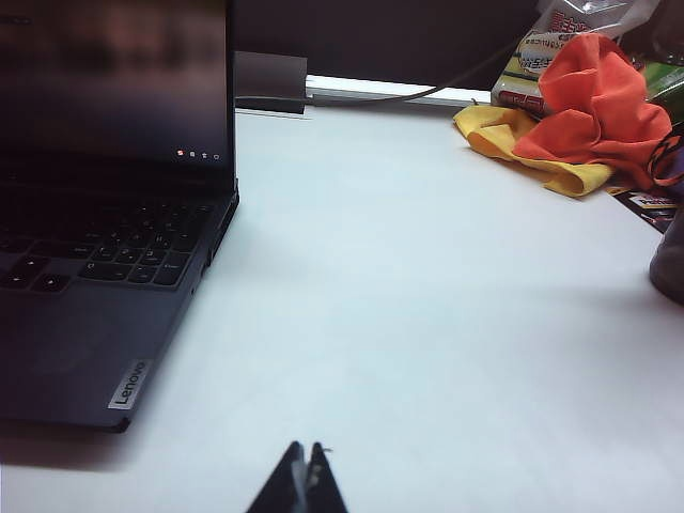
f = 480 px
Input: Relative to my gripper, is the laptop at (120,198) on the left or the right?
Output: Left.
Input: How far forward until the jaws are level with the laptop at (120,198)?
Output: 29.0 centimetres forward.
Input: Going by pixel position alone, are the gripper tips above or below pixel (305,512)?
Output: Above.
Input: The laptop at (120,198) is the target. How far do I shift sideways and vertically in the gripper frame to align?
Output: 17.9 centimetres left, 8.3 centimetres down.
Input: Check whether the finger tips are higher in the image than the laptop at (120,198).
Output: No.
